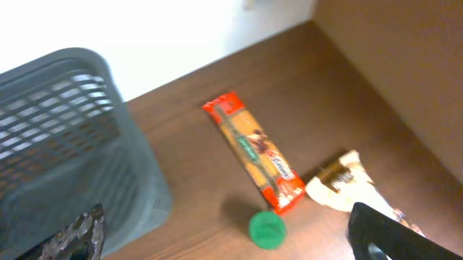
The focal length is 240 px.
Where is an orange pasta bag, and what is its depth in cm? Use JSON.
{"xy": [278, 183], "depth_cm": 50.2}
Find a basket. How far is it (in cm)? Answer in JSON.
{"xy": [77, 161], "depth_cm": 54.2}
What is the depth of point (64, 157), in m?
0.523
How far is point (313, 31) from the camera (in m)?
0.704
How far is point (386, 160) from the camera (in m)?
0.543
